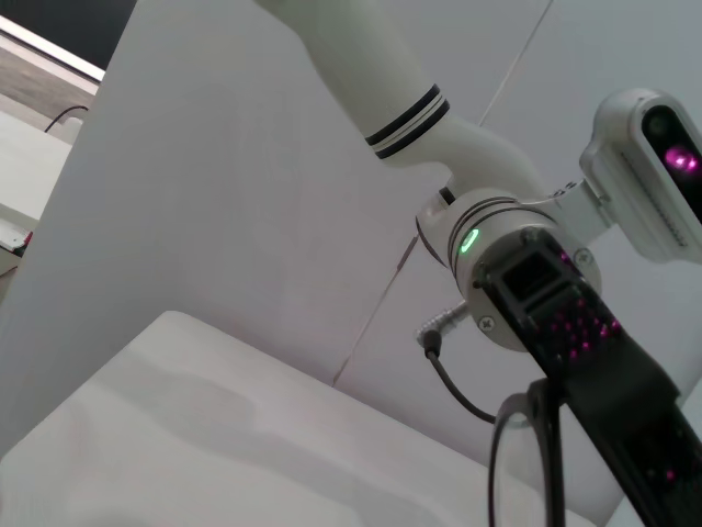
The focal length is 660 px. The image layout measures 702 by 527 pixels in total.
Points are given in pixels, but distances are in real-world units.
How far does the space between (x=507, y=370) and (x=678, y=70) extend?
374mm

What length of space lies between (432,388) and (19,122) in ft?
2.820

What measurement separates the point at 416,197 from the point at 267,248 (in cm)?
17.8

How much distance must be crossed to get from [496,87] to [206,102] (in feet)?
1.023

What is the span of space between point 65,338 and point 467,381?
1.535 feet

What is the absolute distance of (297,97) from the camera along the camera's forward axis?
28.28 inches

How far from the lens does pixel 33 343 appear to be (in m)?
0.771

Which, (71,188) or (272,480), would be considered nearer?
(272,480)

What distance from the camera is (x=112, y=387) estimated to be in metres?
0.533

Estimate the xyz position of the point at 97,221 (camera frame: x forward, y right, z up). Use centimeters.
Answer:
(74.5, -29.1, 4.9)

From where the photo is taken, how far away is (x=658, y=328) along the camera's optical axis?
30.19 inches

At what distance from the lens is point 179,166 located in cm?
73.3

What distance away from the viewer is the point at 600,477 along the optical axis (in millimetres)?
797

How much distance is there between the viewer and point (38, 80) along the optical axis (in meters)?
3.919

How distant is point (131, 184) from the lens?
0.737 meters

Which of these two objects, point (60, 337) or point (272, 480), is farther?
point (60, 337)

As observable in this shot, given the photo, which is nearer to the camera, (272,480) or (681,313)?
(272,480)

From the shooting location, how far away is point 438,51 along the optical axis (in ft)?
2.327

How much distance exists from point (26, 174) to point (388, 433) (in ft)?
2.039

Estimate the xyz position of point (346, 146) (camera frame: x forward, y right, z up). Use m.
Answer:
(0.728, -0.014, 0.130)

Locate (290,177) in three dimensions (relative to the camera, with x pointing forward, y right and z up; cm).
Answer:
(73.5, -7.6, 9.8)
